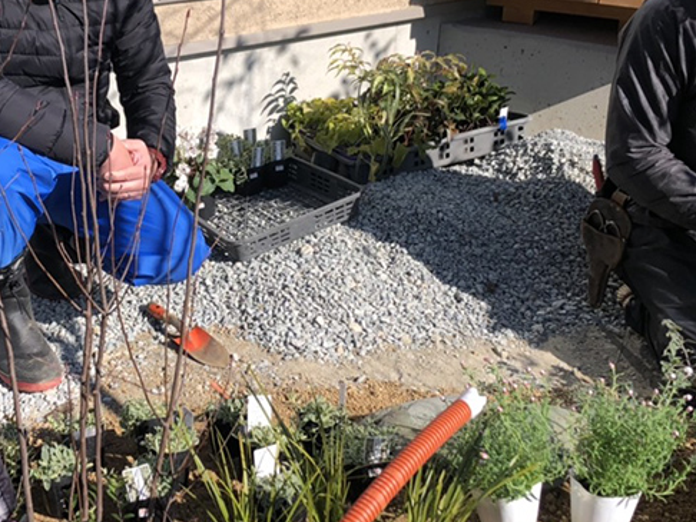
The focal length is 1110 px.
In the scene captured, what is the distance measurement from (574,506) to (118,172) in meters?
1.55

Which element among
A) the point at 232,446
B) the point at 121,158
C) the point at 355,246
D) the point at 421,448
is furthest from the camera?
the point at 355,246

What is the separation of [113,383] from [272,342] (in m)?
0.59

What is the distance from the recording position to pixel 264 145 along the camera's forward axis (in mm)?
4688

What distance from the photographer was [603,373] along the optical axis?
365 cm

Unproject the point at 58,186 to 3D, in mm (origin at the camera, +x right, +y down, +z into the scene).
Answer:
(-875, -224, 3273)

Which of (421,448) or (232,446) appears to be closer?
(421,448)

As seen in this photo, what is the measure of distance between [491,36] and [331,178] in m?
1.36

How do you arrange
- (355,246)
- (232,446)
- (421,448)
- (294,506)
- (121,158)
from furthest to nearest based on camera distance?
1. (355,246)
2. (121,158)
3. (232,446)
4. (294,506)
5. (421,448)

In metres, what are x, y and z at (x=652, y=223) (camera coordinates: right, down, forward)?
(0.95, -0.12, 3.58)

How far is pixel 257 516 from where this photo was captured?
2.38m

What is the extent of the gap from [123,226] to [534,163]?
222 centimetres

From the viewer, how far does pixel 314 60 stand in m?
5.06

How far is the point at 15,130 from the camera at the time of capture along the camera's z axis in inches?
125

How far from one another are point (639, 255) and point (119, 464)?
5.84 ft

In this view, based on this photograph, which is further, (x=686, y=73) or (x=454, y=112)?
(x=454, y=112)

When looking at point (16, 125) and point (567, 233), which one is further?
point (567, 233)

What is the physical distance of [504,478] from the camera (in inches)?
96.6

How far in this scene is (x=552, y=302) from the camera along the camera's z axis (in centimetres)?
406

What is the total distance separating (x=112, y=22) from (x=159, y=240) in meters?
0.73

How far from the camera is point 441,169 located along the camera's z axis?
487 centimetres

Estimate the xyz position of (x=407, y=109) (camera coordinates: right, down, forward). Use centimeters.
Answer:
(25, -66, 487)

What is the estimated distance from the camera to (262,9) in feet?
15.7
